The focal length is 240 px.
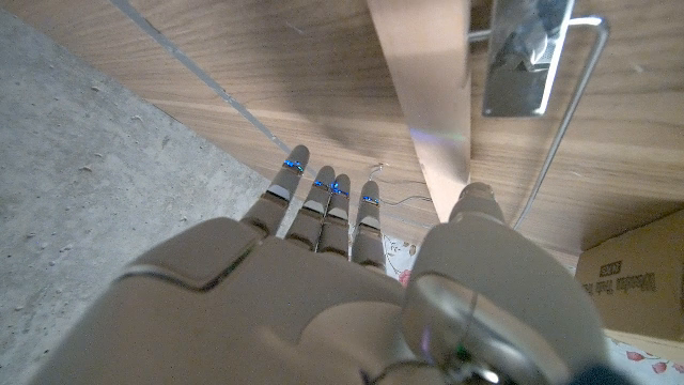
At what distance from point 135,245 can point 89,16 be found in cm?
30.0

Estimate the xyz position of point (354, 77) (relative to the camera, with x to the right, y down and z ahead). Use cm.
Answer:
(0.5, -6.4, 13.4)

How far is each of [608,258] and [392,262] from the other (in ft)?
1.634

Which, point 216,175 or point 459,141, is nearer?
point 459,141

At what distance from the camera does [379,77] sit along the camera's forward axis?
4.96 inches

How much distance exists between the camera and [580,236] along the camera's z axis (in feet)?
0.679

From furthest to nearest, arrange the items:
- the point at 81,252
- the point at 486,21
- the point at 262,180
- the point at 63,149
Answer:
1. the point at 262,180
2. the point at 81,252
3. the point at 63,149
4. the point at 486,21

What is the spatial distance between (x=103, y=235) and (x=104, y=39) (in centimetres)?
25.1

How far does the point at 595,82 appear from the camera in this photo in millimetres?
87

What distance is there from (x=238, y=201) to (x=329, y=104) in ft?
1.363

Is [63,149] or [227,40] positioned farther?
[63,149]

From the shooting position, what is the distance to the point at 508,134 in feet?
0.421

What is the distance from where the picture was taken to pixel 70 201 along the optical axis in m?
0.301

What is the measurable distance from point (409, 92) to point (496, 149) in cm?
7.7

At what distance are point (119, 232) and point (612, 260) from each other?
563mm

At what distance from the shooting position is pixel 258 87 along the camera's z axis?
18.6cm

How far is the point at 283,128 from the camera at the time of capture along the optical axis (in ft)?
0.806

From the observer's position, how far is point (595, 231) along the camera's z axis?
0.616 ft

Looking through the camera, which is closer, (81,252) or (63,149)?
(63,149)

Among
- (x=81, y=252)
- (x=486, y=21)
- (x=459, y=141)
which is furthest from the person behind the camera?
(x=81, y=252)

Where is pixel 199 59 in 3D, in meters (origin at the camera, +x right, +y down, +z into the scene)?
(-0.112, -0.099, 0.180)

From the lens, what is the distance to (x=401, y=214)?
0.389 metres

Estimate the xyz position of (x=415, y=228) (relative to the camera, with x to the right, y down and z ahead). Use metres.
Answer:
(0.130, 0.048, 0.449)
